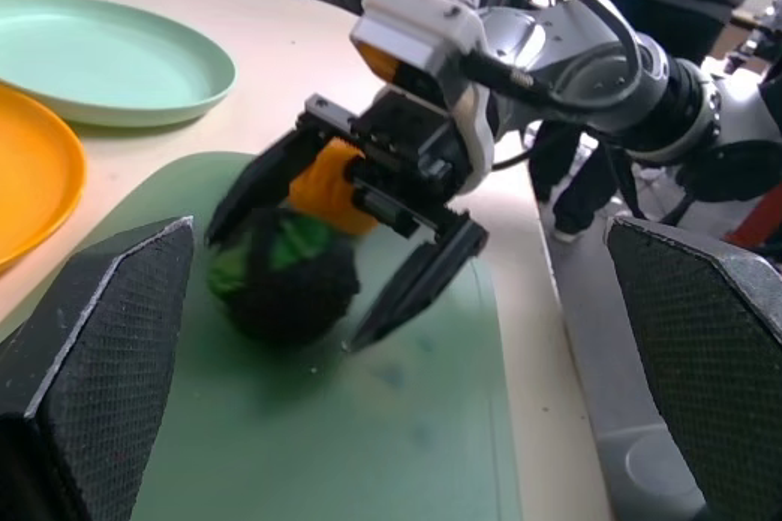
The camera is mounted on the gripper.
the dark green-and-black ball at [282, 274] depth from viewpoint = 23.3 cm
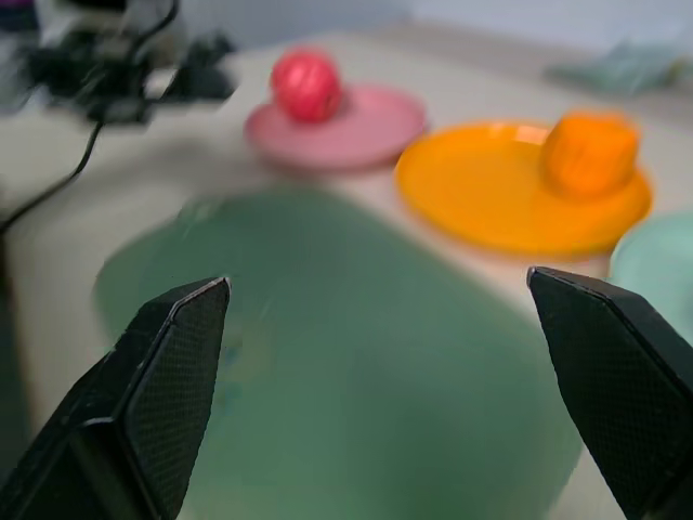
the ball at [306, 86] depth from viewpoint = 45.3 cm
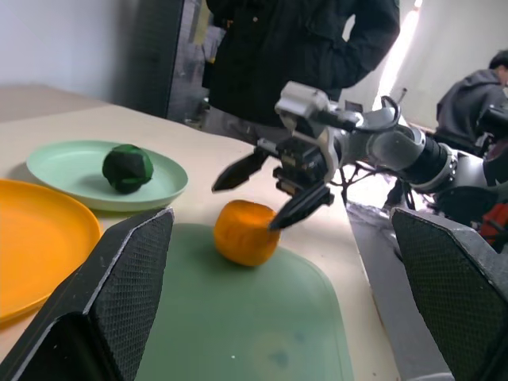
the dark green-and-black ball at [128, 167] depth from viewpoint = 38.0 cm
